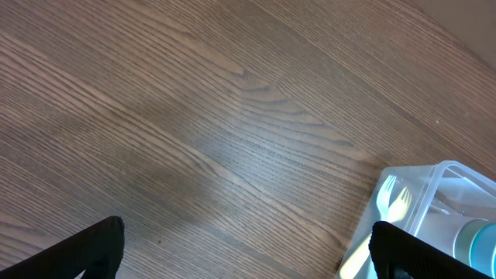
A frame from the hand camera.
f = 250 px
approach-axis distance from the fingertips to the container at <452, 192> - 20.9 cm
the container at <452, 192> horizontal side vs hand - right
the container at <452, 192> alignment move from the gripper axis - right by 28.2 cm, down by 14.5 cm
